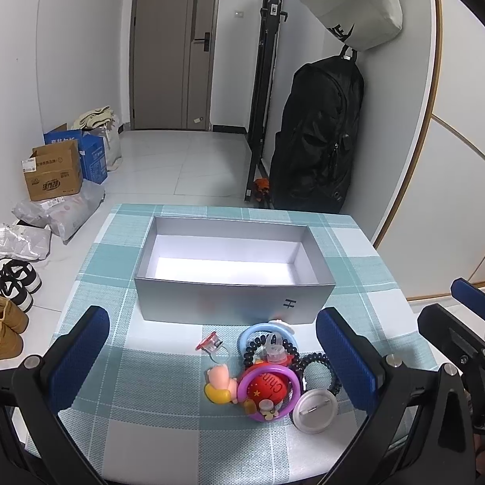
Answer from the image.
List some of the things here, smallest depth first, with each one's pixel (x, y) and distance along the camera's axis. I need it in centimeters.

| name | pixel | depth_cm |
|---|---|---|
| purple ring | [242, 396] | 16.1 |
| pink and yellow figurine | [221, 388] | 16.4 |
| red round ornament | [267, 385] | 17.2 |
| black bead bracelet | [334, 387] | 17.3 |
| black bead bracelet | [252, 346] | 19.7 |
| light blue ring | [269, 327] | 22.1 |
| gray rectangular box | [189, 270] | 28.9 |
| black backpack | [312, 163] | 50.2 |
| brown cardboard box | [53, 170] | 87.8 |
| white bag | [64, 215] | 88.8 |
| white bag | [110, 136] | 133.1 |

